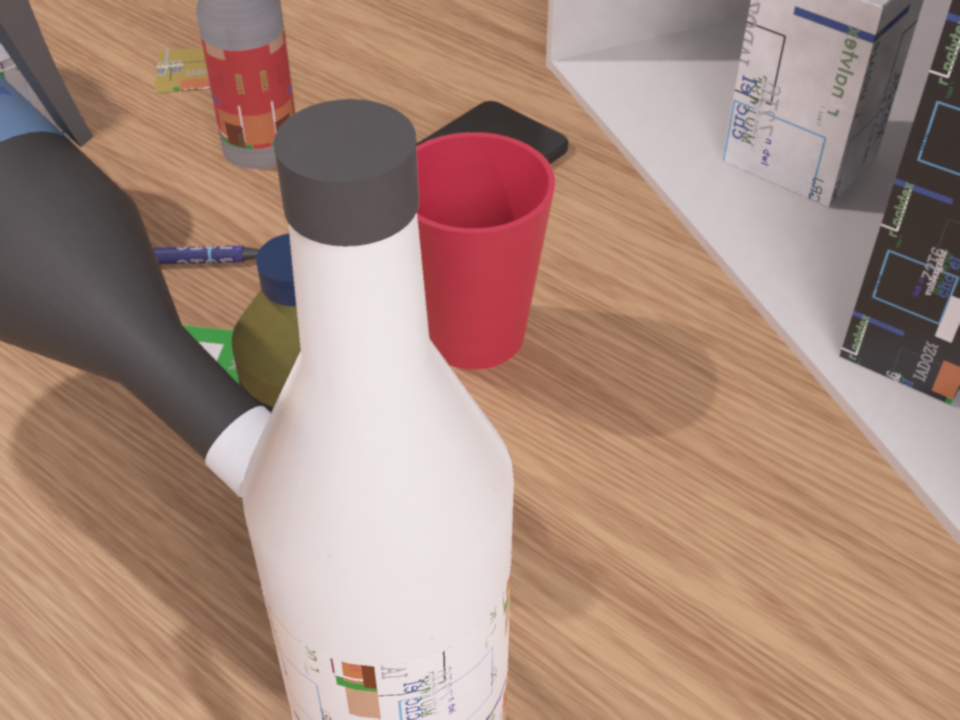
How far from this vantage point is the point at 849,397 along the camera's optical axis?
59.3 centimetres

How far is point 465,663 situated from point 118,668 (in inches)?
8.45

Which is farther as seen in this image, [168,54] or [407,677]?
[168,54]

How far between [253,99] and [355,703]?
451 mm

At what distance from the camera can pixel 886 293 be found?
1.870ft

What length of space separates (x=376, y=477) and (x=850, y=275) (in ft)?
1.453

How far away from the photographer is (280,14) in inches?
26.97

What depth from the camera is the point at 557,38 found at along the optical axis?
80.2 centimetres

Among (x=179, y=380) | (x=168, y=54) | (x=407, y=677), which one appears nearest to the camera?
(x=407, y=677)

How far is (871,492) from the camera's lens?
55.9 centimetres

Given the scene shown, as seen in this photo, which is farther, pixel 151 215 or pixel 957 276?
pixel 151 215

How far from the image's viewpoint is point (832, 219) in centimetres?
69.2

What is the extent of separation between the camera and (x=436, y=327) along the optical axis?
1.963 ft

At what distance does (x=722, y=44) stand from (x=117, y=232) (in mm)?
528

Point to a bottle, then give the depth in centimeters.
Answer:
[375,453], 28.7 centimeters

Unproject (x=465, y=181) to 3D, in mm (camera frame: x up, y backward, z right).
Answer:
(92, -603, -7)

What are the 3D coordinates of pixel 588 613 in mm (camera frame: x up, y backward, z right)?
(-111, -513, 48)

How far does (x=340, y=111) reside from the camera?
25.3 cm
